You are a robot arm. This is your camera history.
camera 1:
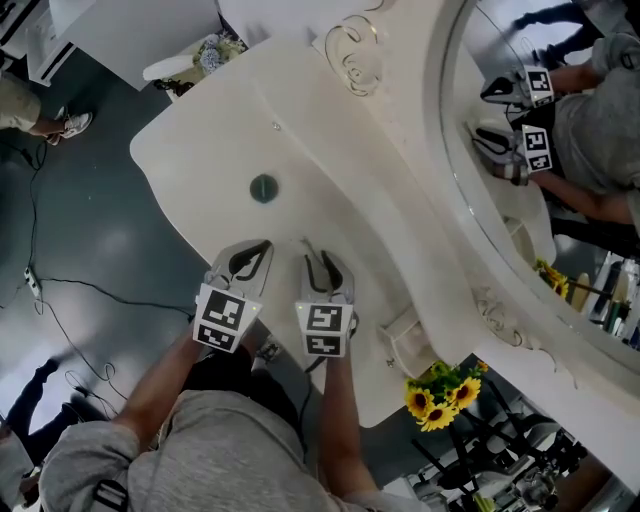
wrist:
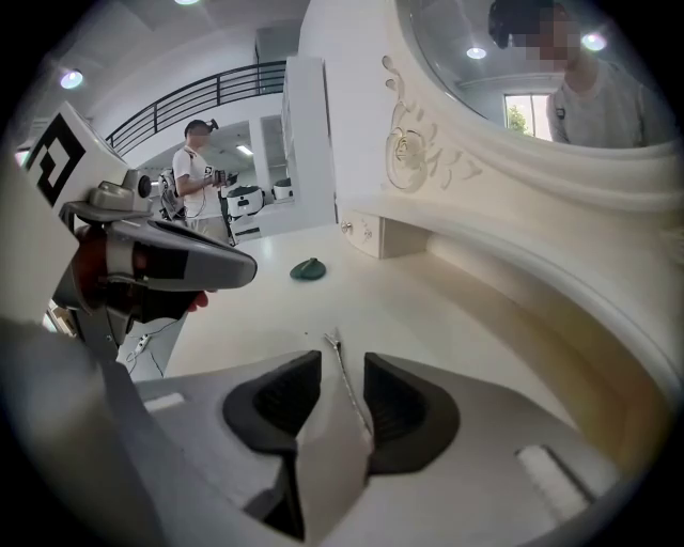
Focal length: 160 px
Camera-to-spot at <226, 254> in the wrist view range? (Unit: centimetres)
9.5 centimetres
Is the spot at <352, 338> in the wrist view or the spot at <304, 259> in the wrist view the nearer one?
the spot at <352, 338> in the wrist view
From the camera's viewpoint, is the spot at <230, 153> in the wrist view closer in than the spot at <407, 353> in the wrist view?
no
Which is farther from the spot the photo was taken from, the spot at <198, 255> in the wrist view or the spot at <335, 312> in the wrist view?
the spot at <335, 312> in the wrist view
